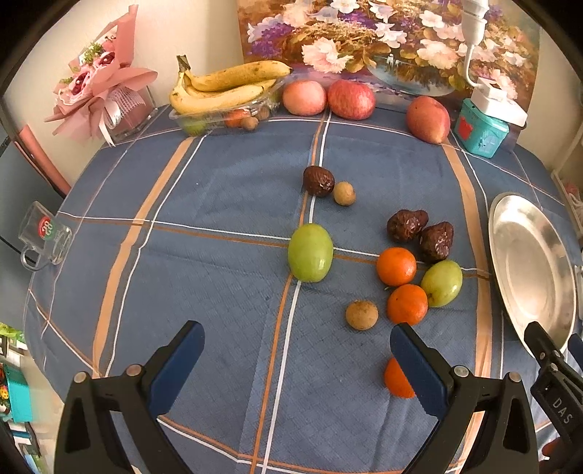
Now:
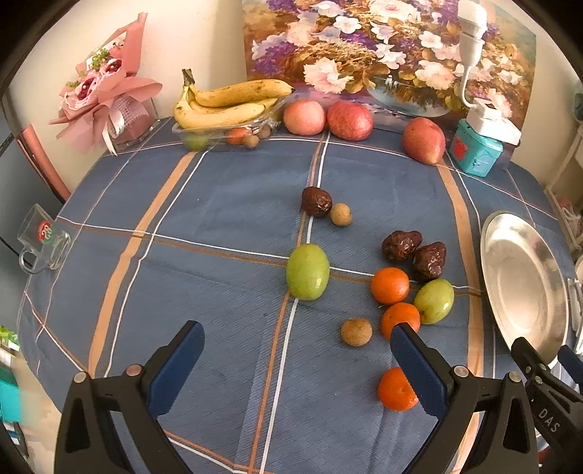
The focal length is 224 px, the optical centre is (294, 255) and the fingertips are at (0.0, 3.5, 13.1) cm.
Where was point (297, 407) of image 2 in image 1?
[302, 393]
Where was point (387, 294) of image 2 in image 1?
[393, 275]
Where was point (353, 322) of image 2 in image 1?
[359, 304]
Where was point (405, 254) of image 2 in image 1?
[411, 234]
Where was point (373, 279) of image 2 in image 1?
[378, 259]
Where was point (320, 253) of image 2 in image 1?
[323, 233]
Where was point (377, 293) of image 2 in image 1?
[383, 274]
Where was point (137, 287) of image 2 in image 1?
[138, 275]
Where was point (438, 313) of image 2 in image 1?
[446, 296]
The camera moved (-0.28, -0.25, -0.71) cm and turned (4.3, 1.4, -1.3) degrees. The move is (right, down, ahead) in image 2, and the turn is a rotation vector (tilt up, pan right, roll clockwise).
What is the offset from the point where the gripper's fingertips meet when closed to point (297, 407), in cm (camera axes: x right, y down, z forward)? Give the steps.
In image 1: (302, 393)
Lens distortion: too large to triangulate
Estimated depth ≈ 16.0 cm
Right of the camera ≈ 0.2 cm
Down from the camera ≈ 12.9 cm
From the fingertips = (right, down, depth) − fingertips = (0.2, 12.9, 16.0) − (0.0, 3.5, 13.1) = (0.2, 9.4, 2.9) cm
Between the fingers? no
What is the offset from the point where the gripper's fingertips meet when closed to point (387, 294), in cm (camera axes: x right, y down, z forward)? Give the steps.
In image 1: (393, 275)
Lens distortion: small
With the camera's turn undone = (393, 275) rotated by (-4.3, -1.4, 1.3) degrees = (387, 294)
Disparity in x = 387 − 387 = 0 px, too small to triangulate
Estimated depth ≈ 18.4 cm
Right of the camera ≈ 8.2 cm
Down from the camera ≈ 3.4 cm
From the fingertips = (right, down, depth) − fingertips = (8.2, 3.4, 18.4) − (0.0, 3.5, 13.1) = (8.2, -0.1, 5.3) cm
Between the fingers? no
